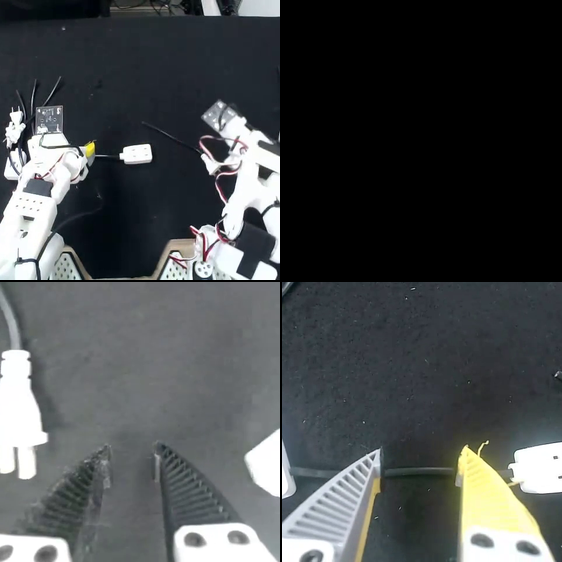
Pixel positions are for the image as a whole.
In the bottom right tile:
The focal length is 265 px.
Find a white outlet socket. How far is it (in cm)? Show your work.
Position in the image: (558, 466)
Endpoints: (551, 443), (558, 492)
Size in pixels = sqrt((558 - 551)**2 + (492 - 443)**2) = 49 px
Physical size ~ 3.0 cm
Depth = focal length * physical size / size in pixels = 265 * 3.0 / 49 = 16.2 cm
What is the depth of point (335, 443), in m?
0.168
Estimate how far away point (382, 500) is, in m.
0.162
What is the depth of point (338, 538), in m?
0.081
